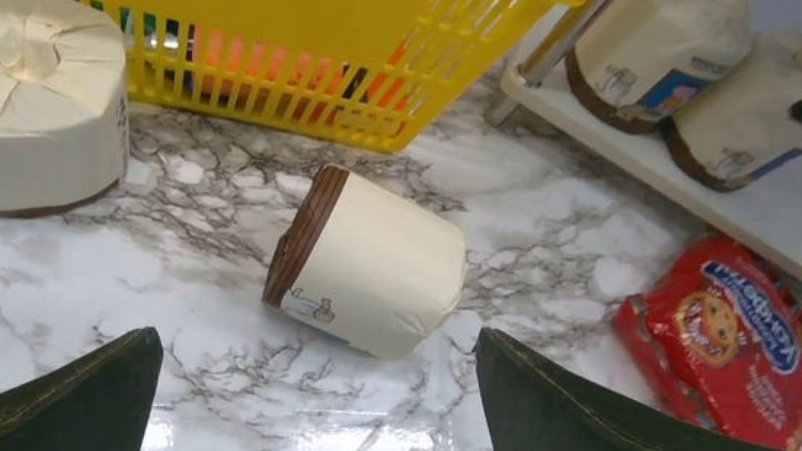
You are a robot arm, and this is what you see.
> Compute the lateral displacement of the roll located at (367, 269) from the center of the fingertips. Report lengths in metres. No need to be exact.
Right: 0.02 m
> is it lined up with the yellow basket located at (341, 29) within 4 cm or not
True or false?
False
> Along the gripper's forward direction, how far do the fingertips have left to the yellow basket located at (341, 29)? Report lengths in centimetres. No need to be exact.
Approx. 29 cm
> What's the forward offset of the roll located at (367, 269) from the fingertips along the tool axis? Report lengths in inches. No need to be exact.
Approx. 6 in
